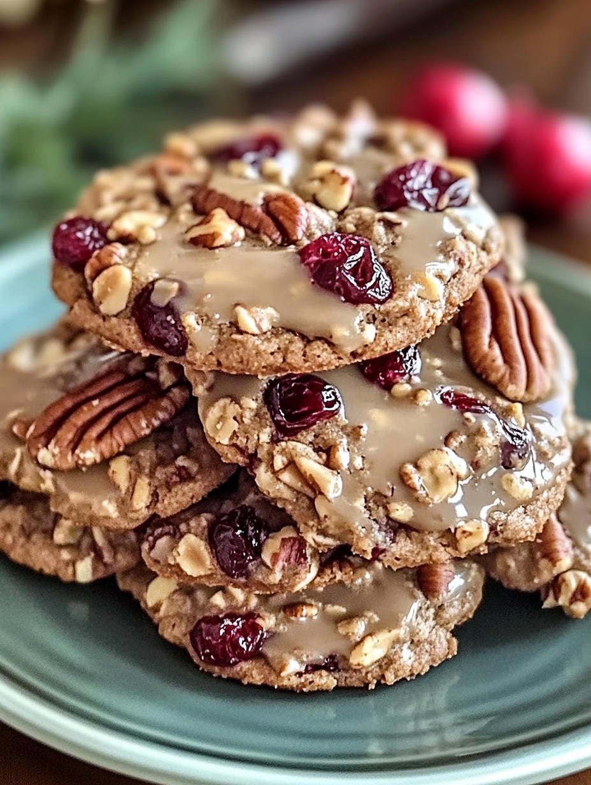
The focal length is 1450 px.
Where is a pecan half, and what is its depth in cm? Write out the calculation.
Pixel: (104, 417)
Opposite edges: (28, 450), (183, 379)
Apparent size = sqrt((183 - 28)^2 + (450 - 379)^2) = 170 px
Physical size: about 2.8 cm
Depth = focal length * physical size / apparent size = 1450 * 2.8 / 170 = 23.9 cm
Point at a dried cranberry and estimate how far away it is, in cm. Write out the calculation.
Pixel: (421, 188)
Opposite edges: (375, 188), (469, 188)
Apparent size = 469 - 375 = 94 px
Physical size: about 1.6 cm
Depth = focal length * physical size / apparent size = 1450 * 1.6 / 94 = 24.7 cm
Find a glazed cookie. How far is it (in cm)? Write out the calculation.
Pixel: (276, 244)
Opposite edges: (53, 267), (496, 223)
Apparent size = sqrt((496 - 53)^2 + (267 - 223)^2) = 445 px
Physical size: about 7.2 cm
Depth = focal length * physical size / apparent size = 1450 * 7.2 / 445 = 23.5 cm
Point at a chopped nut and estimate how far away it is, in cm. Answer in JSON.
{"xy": [435, 475], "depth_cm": 22.4}
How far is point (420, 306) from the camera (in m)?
0.226
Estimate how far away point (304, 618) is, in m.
0.232
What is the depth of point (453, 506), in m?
0.225
